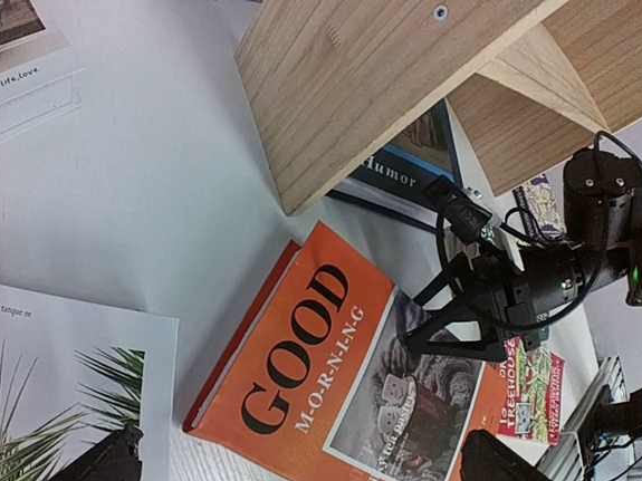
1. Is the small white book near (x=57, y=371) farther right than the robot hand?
no
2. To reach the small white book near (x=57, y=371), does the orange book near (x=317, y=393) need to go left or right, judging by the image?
left
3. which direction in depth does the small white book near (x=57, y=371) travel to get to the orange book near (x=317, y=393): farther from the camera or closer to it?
farther
